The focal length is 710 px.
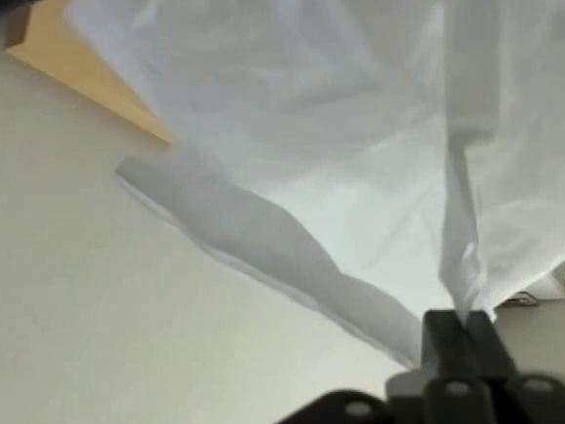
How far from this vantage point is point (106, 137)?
4.428ft

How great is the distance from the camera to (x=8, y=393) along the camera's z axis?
1169 mm

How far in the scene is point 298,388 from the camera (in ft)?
5.825

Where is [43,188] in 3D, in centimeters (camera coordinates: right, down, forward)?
(-40.2, -3.8, 124.8)

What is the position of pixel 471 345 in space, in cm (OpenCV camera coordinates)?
(3.9, 2.7, 14.2)

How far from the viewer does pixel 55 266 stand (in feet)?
4.118

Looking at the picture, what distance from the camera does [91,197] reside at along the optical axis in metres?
1.319

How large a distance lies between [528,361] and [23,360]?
200.4cm

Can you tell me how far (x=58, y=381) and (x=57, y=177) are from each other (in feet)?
1.158

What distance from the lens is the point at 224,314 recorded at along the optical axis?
5.172 feet

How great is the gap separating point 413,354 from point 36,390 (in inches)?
45.50

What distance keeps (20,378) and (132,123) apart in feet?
1.571

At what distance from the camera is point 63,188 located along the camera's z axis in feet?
4.193

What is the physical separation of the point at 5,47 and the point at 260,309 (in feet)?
2.639

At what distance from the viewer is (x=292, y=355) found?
1.760 meters

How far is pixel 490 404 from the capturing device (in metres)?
0.117

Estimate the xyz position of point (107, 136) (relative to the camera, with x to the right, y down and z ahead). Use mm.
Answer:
(-318, -136, 1350)
